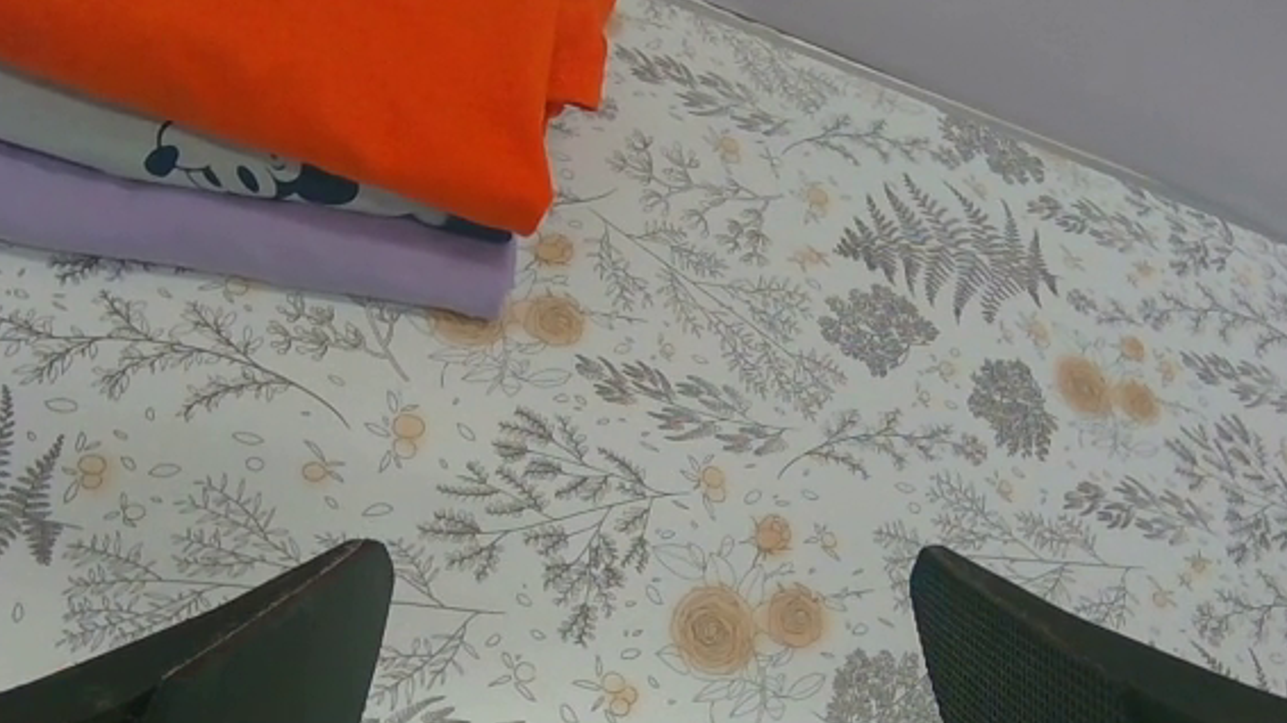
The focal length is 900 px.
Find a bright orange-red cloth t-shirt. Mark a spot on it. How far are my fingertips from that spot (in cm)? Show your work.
Where the fingertips would meet: at (644, 564), depth ~ 14.9 cm
Bright orange-red cloth t-shirt: at (389, 44), depth ~ 33.4 cm
Ahead = object depth - fingertip depth = 33.4 - 14.9 = 18.5 cm
Right of the fingertips ~ -9.8 cm
Down from the fingertips ~ -17.3 cm
Distance = sqrt(ahead**2 + right**2 + down**2) = sqrt(18.5**2 + (-9.8)**2 + (-17.3)**2) = 27.2 cm
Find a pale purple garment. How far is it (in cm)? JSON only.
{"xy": [17, 196], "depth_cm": 33.3}
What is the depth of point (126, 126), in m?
0.324
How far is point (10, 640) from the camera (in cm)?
30.1
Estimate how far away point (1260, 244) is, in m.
0.638
